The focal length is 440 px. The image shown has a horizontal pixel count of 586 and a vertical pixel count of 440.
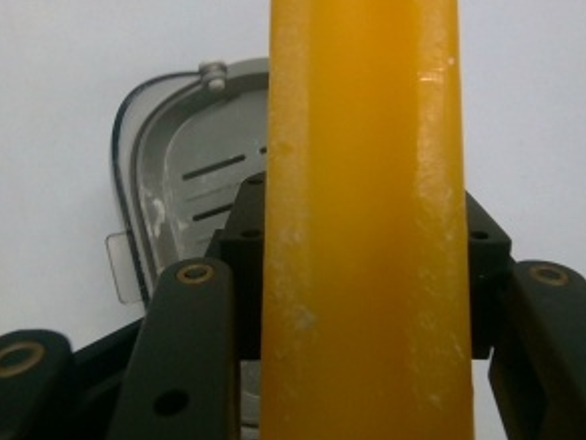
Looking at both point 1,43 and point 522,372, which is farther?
point 1,43

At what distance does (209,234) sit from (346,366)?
0.10 m

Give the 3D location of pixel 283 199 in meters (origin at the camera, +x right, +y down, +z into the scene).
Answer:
(-0.001, -0.003, 0.075)

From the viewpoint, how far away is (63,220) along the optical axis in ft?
0.62

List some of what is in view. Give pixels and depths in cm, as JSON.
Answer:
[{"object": "orange block", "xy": [366, 217], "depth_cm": 7.3}, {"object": "container", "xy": [185, 177], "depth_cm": 16.6}]

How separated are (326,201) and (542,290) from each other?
0.129ft

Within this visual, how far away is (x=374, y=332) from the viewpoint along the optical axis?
7.0 centimetres

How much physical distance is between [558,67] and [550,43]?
0.01 meters

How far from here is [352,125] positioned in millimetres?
74

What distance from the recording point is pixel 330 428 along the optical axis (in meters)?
0.07

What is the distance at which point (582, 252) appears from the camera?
0.20 m

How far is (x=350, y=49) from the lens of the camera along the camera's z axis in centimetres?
7.5

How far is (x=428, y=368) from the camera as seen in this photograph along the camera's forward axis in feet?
0.23

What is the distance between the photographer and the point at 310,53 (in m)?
0.08

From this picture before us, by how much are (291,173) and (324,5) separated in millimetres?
30

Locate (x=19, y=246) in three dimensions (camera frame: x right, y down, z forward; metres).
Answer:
(-0.112, 0.011, 0.184)

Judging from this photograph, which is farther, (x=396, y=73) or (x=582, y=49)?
(x=582, y=49)

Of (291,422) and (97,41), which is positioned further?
(97,41)
